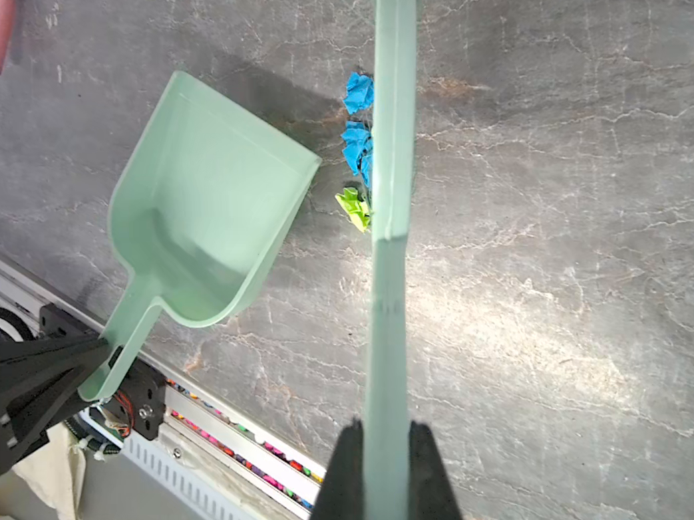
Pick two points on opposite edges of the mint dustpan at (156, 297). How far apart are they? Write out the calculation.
Physical size ≈ 20.3 cm
Edges: (105, 398), (250, 113)
Size in the image = √((250 − 105)² + (398 − 113)²) = 320 px
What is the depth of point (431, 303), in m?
0.305
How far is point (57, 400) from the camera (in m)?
0.278
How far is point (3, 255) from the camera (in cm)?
56.4
